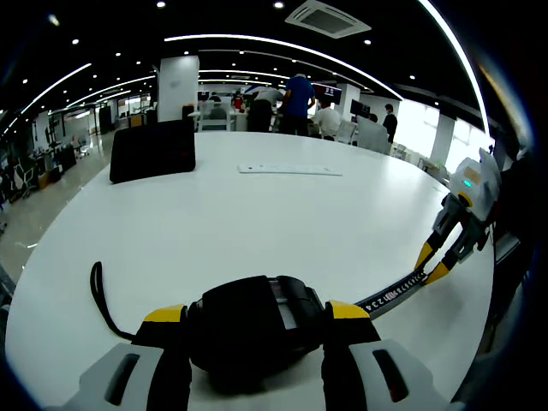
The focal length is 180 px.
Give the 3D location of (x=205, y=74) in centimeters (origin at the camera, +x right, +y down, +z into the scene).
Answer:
(-201.3, -496.3, 462.5)

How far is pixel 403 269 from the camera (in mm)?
202

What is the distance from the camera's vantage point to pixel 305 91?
2369 mm

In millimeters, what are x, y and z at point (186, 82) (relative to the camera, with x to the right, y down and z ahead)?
(-2134, -3694, 3644)

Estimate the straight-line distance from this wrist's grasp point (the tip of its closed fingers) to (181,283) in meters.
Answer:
0.100

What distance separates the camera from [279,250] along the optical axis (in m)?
0.220

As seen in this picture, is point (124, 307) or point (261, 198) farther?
point (261, 198)

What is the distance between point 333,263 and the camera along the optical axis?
208 millimetres

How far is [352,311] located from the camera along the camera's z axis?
0.276 ft

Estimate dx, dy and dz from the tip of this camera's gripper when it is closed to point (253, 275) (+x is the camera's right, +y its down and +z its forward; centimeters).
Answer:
(-1.5, 0.3, 7.0)

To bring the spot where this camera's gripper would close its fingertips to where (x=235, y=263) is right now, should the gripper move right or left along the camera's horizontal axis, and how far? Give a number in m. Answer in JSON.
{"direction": "left", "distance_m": 0.036}

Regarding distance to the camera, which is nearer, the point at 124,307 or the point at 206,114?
the point at 124,307

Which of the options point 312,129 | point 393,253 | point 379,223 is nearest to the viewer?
point 393,253

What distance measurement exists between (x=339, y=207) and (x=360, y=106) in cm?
476.2

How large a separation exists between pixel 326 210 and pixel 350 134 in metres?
3.208

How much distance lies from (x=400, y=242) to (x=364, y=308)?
0.584ft

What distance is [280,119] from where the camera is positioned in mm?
2868

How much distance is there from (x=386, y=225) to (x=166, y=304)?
1.209ft

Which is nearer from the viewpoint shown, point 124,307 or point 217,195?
point 124,307

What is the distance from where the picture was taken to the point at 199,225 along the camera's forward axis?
24.1 centimetres

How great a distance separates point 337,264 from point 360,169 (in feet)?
1.681

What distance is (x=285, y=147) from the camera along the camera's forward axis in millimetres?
673

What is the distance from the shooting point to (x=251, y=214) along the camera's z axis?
0.276 meters

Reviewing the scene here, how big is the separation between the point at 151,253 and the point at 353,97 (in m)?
7.170

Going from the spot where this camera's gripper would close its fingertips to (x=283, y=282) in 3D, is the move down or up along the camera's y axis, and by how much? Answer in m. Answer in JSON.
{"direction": "up", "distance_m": 0.027}

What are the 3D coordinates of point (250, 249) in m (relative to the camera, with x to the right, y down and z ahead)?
(-0.016, 0.039, 0.216)

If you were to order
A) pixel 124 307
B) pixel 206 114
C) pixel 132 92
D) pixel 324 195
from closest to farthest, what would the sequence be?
pixel 124 307 < pixel 324 195 < pixel 206 114 < pixel 132 92
